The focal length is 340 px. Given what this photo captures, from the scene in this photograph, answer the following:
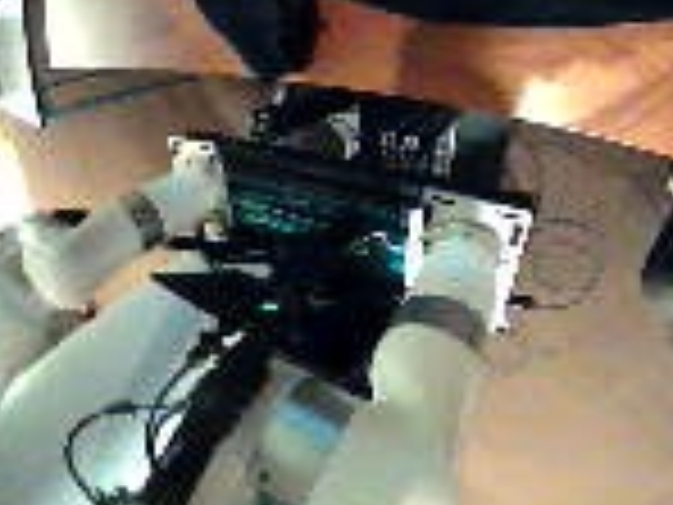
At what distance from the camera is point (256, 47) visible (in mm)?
319

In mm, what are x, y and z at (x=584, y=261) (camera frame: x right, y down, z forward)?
(859, 64, 1024)

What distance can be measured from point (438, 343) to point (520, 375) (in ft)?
4.95

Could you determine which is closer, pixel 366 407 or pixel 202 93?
pixel 366 407

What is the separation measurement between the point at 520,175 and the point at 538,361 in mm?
889

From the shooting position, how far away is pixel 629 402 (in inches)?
48.55

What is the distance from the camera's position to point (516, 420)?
1.65 m

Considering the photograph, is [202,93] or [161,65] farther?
[202,93]

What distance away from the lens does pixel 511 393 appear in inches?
61.16

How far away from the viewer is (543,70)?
0.716 ft

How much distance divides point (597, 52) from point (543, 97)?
5.9 centimetres

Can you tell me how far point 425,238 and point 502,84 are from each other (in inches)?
8.42

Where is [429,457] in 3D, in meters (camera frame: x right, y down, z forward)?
(0.054, 0.130, 0.197)

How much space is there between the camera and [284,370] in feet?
0.82

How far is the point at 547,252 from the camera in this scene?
1078mm

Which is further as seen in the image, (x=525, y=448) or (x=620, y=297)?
(x=525, y=448)

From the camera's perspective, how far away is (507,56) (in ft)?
0.74

